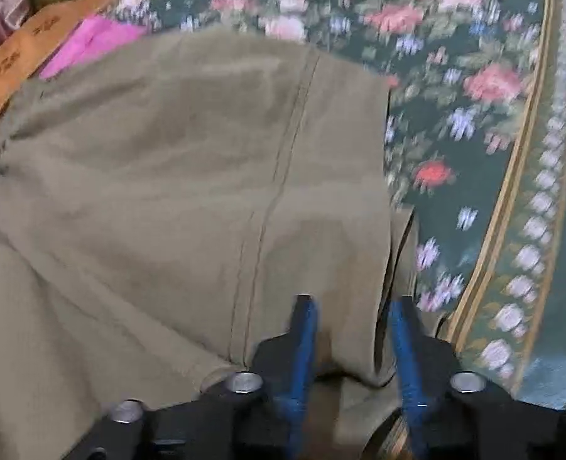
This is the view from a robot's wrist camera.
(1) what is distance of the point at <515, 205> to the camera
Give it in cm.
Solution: 17.8 cm or so.
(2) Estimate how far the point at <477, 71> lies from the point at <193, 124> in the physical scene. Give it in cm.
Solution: That's roughly 22.5 cm.
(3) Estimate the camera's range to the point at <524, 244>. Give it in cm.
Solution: The point at <524, 244> sits about 16.1 cm away.
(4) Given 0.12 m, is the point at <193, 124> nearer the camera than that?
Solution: No
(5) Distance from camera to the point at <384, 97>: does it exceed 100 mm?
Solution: Yes
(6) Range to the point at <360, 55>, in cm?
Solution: It's roughly 32.3 cm from the lens.
